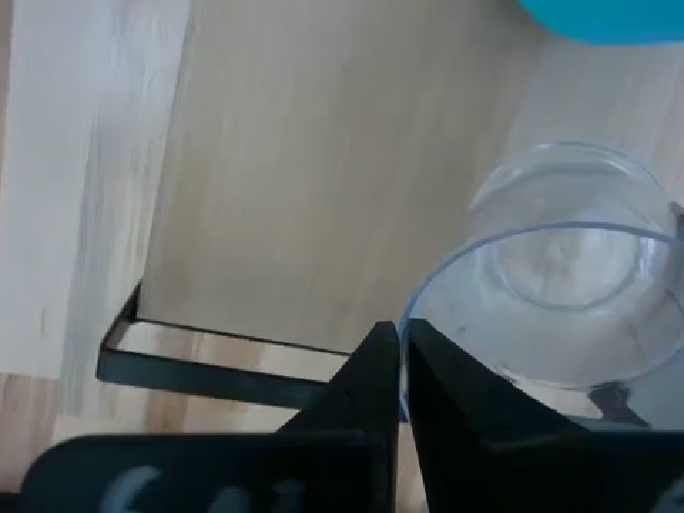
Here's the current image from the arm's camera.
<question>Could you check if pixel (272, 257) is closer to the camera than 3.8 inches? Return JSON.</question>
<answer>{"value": false}</answer>
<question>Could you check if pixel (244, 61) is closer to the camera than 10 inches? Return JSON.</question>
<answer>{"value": true}</answer>
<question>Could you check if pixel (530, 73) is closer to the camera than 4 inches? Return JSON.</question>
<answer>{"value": false}</answer>
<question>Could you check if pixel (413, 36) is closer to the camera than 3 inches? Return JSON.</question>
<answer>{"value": false}</answer>
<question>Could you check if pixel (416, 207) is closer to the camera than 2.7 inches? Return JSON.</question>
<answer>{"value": false}</answer>
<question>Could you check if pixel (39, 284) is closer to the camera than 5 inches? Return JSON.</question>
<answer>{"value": false}</answer>
